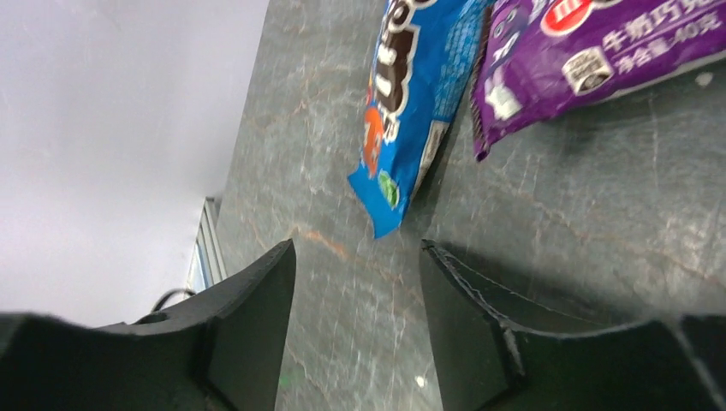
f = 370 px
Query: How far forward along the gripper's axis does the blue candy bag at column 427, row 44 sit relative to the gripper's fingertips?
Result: 4.7 cm
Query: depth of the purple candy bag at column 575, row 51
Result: 7.9 cm
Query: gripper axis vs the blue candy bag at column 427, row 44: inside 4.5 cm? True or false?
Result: false
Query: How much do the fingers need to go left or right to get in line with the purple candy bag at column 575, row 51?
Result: right 4.8 cm
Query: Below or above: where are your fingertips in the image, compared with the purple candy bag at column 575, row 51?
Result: below
